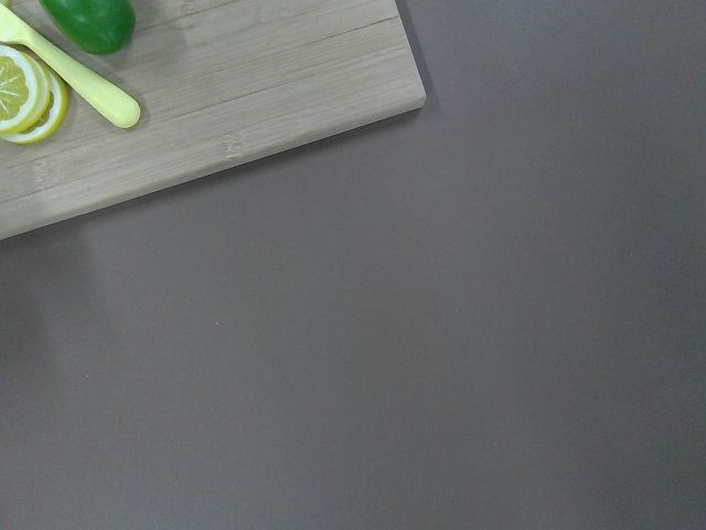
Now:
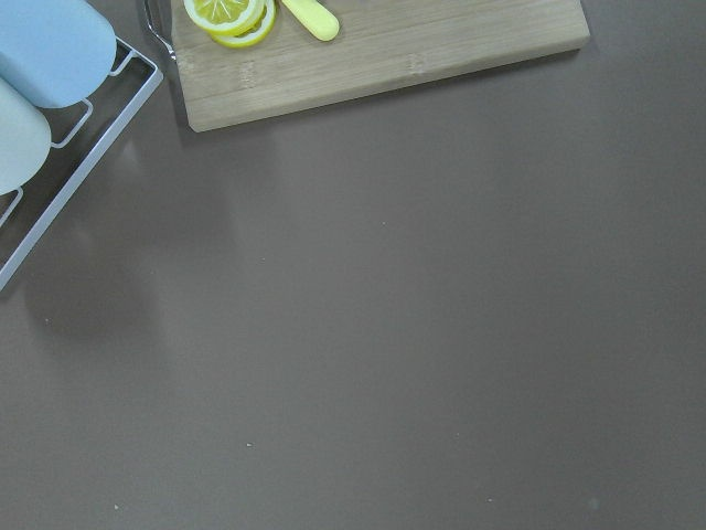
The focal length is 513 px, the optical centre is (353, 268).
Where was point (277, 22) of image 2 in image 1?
[70, 110]
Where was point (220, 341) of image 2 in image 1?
[47, 470]
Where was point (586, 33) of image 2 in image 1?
[421, 94]
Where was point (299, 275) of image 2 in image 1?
[127, 390]
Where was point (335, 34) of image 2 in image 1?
[137, 119]
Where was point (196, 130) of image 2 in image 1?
out of view
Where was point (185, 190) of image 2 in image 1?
out of view
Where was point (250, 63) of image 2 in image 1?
[44, 160]
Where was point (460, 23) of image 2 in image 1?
[280, 94]
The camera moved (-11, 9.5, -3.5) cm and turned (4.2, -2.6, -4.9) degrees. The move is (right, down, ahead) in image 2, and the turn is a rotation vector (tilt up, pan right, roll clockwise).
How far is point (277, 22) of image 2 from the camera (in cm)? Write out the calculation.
In image 1: (70, 110)
Lens distortion: small
Corrected for the turn = (70, 110) rotated by (-4.2, 2.6, 4.9) degrees = (117, 132)
Parallax in x = 117 - 277 = -160 px
Pixels from centre = 117 - 353 = -236 px
Depth = (focal length * move right - pixels from centre * move ahead) / parallax = (513 * (-11) - (-236) * (-3.5)) / (-160) = (-5643 - 826) / (-160) = -6469 / (-160) = 40.4 cm
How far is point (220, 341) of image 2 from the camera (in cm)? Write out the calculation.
In image 1: (47, 470)
Lens distortion: small
Corrected for the turn = (47, 470) rotated by (-4.2, 2.6, 4.9) degrees = (52, 482)
Parallax in x = 52 - 220 = -168 px
Pixels from centre = 52 - 353 = -301 px
Depth = (focal length * move right - pixels from centre * move ahead) / parallax = (513 * (-11) - (-301) * (-3.5)) / (-168) = (-5643 - 1053.5) / (-168) = -6696.5 / (-168) = 39.9 cm
